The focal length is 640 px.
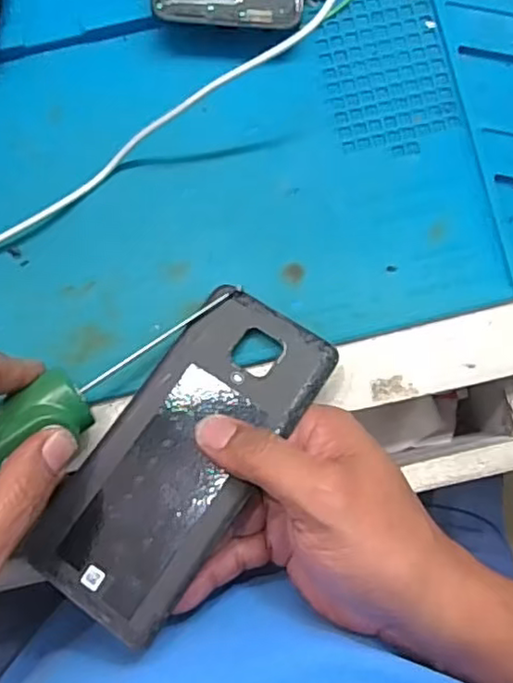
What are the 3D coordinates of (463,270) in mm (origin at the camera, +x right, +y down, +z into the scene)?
(107, -36, 328)

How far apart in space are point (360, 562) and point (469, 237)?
176mm

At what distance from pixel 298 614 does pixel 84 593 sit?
9.8cm

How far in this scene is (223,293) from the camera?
12.92 inches

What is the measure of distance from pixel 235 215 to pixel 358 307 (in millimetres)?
79

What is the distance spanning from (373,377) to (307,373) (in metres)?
0.041

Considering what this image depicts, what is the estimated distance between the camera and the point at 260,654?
281 mm

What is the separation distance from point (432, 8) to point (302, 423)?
0.232m

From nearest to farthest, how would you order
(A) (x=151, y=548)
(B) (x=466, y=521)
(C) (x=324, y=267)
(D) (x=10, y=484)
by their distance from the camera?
(D) (x=10, y=484)
(A) (x=151, y=548)
(C) (x=324, y=267)
(B) (x=466, y=521)

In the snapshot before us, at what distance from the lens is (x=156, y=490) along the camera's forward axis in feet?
0.983

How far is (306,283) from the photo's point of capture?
0.329 m

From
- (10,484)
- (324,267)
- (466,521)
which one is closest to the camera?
(10,484)

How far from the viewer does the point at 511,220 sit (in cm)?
33.2

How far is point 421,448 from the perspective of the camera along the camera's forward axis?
0.387 m

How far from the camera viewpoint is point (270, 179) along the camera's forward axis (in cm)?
33.3

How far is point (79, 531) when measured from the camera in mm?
295

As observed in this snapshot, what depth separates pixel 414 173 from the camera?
0.336 meters

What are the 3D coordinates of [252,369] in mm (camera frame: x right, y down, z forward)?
(-2, 14, 314)

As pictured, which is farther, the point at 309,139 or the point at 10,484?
the point at 309,139

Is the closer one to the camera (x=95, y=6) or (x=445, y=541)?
(x=445, y=541)

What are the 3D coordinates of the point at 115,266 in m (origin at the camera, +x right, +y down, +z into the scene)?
(-0.072, -0.039, 0.331)

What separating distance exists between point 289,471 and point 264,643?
84 millimetres

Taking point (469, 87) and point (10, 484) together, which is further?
point (469, 87)
